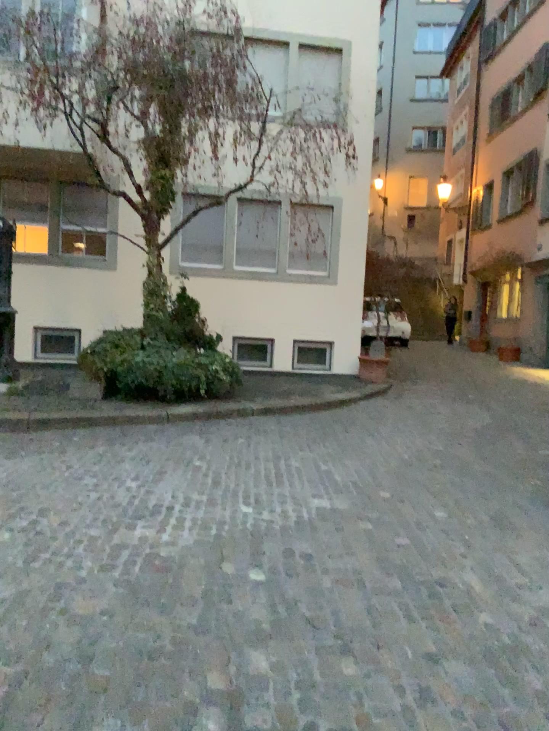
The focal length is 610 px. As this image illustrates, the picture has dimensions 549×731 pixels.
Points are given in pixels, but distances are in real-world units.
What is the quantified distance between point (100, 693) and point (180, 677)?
27 centimetres

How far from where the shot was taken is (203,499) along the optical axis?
396 centimetres

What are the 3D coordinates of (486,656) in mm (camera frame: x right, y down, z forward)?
(828, 1167, 2361)

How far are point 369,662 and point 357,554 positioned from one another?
1032mm

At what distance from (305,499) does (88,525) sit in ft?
4.64

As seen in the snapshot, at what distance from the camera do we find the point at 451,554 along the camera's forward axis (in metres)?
3.36

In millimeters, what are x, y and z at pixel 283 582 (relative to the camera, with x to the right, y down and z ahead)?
(46, 1068, 2873)

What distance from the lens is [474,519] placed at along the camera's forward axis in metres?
3.94

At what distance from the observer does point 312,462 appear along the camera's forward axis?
4.88 meters

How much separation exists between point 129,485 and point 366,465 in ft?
6.15

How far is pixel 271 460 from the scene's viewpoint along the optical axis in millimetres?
4957

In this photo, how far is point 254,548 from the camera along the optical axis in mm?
3271

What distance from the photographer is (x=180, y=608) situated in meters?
2.57

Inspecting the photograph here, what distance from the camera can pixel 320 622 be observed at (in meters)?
2.53

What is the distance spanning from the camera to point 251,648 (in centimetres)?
231

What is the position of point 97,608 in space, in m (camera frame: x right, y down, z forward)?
(-0.73, 1.04, 2.52)
